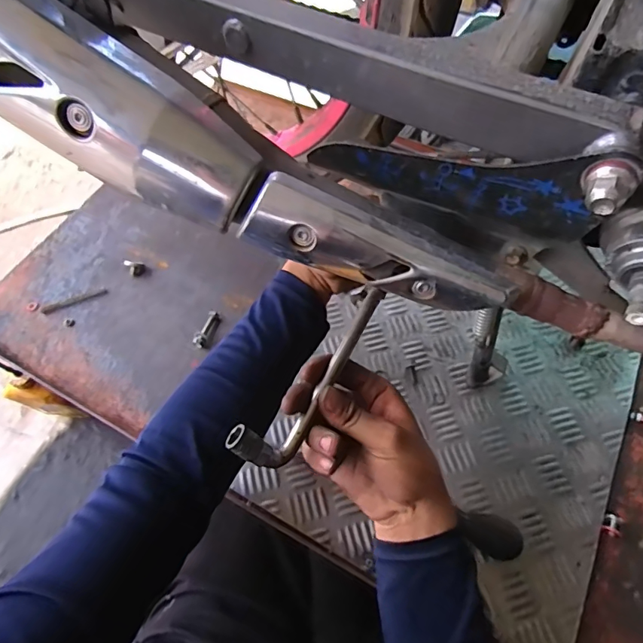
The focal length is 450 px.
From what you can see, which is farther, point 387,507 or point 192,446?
point 192,446

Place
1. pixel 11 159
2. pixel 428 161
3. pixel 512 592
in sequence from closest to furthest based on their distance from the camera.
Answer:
pixel 428 161 → pixel 512 592 → pixel 11 159

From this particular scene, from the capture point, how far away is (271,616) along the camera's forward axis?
0.560 metres

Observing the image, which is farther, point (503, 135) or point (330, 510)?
point (330, 510)

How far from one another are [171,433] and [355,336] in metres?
0.173

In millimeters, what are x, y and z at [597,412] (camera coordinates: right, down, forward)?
(314, 103, 512)

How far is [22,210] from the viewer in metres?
1.291

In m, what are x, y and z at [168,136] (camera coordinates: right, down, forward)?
(-0.092, -0.111, 0.270)

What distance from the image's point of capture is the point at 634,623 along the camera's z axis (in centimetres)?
41.6

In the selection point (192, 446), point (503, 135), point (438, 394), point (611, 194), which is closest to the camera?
point (611, 194)

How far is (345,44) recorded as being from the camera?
10.67 inches

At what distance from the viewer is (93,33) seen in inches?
10.18

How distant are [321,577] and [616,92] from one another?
784 millimetres

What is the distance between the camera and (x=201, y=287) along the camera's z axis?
0.607m

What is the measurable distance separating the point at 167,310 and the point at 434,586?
0.438 metres

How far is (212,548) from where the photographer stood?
1.850 feet

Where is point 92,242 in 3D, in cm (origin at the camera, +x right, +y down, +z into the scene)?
(-32.9, -11.3, 64.9)

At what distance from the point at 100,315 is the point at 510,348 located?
52.9 centimetres

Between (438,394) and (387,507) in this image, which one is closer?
(387,507)

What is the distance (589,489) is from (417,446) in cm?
28.1

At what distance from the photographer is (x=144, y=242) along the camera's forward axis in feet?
2.147

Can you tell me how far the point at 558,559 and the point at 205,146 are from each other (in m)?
0.484

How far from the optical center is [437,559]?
1.037ft
